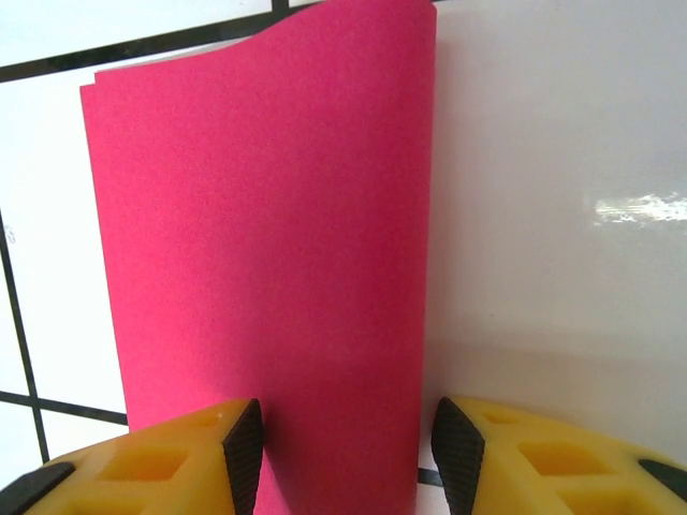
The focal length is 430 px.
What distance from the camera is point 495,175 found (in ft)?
0.26

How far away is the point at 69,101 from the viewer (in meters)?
0.11

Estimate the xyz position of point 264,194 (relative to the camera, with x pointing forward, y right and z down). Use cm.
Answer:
(8.7, -1.6, -1.4)

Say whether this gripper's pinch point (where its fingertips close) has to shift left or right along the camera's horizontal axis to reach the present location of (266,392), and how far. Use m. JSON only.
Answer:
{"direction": "left", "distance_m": 0.019}

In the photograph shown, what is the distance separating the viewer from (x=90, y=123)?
0.11 m

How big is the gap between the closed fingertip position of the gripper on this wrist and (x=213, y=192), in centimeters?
5.9

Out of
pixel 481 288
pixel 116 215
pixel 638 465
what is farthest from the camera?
pixel 116 215

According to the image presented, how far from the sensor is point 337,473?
0.09 meters

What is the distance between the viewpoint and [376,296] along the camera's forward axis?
0.254 feet

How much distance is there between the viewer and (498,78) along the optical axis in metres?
0.07

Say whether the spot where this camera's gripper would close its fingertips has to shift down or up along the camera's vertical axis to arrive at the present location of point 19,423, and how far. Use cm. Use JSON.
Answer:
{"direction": "down", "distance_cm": 2.1}

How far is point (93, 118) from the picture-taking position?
0.11 m

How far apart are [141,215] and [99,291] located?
0.03 metres

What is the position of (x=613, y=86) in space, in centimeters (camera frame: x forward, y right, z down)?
(7.0, 4.5, -2.9)

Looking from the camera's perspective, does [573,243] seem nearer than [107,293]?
Yes

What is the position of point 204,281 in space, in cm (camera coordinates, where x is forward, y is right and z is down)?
(10.2, -3.3, 0.5)

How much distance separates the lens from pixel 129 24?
9.9 cm

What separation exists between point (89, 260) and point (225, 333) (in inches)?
1.94

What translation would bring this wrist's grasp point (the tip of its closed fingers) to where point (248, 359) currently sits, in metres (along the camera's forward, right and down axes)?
(0.005, -0.024, -0.012)

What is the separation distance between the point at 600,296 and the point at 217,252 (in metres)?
0.08

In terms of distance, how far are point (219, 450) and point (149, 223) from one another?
0.06m

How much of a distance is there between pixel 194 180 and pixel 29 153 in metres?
0.06

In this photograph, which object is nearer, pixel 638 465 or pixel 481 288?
pixel 638 465

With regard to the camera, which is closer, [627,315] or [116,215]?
[627,315]

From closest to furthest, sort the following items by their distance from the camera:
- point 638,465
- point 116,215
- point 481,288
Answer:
point 638,465, point 481,288, point 116,215

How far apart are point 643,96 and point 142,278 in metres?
0.12

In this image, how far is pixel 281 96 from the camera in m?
0.08
